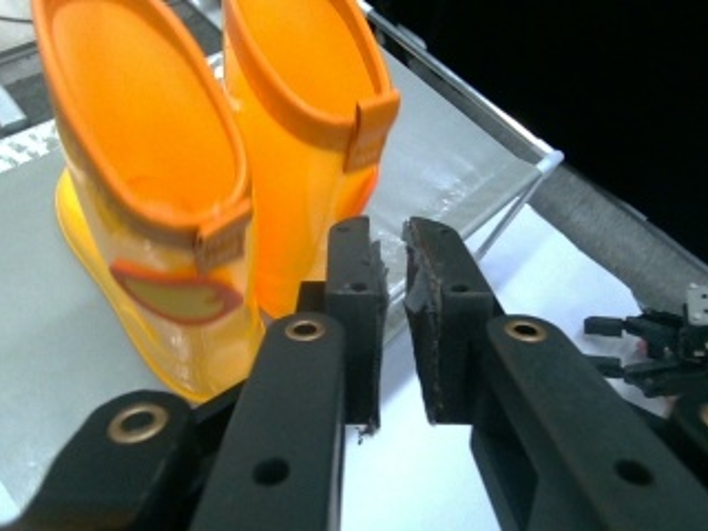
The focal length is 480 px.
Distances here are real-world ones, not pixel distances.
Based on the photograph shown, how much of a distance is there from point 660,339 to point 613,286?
114 millimetres

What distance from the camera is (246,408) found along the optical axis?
2.38 inches

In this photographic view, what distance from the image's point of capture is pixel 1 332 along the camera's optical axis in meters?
0.278

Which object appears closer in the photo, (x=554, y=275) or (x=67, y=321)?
(x=67, y=321)

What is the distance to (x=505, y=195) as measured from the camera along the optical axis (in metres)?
0.395

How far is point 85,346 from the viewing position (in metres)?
0.285

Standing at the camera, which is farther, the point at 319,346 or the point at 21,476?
the point at 21,476

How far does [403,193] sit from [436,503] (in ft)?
0.944

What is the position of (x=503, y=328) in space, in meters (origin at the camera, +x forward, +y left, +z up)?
(0.077, -0.024, -0.010)

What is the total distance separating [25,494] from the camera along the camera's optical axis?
0.792 feet

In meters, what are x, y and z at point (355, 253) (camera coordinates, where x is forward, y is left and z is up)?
(0.101, 0.000, 0.003)

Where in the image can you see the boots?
[222, 167]

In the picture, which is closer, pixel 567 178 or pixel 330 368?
pixel 330 368

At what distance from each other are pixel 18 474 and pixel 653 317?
57.6 cm

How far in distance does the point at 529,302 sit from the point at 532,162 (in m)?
0.202

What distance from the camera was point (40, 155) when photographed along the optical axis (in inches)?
13.63

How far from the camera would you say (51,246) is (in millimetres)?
313

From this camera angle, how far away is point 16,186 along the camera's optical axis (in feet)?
1.081
